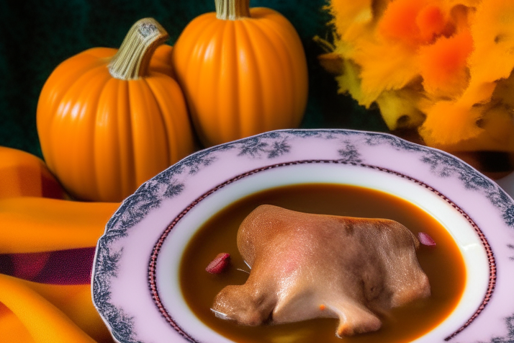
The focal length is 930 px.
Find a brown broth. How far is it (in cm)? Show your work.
Position in the image: (322, 328)
Opposite edges: (180, 273), (463, 275)
Size in the image = √((463 − 180)² + (275 − 273)²) = 283 px
Actual size ≈ 16.2 cm
Depth = focal length × actual size / size in the image = 930 × 16.2 / 283 = 53.2 cm
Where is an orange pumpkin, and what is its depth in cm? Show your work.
Position in the image: (114, 116)
Opposite edges: (70, 193), (163, 28)
Size in the image = √((163 − 70)² + (193 − 28)²) = 189 px
Actual size ≈ 12.6 cm
Depth = focal length × actual size / size in the image = 930 × 12.6 / 189 = 62.0 cm
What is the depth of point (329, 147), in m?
0.62
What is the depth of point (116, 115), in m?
0.61
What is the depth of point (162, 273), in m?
0.52
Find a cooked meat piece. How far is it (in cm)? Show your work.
Position in the image: (323, 270)
Opposite edges: (219, 291), (420, 269)
Size in the image = √((420 − 219)² + (291 − 269)²) = 202 px
Actual size ≈ 11.1 cm
Depth = focal length × actual size / size in the image = 930 × 11.1 / 202 = 51.1 cm
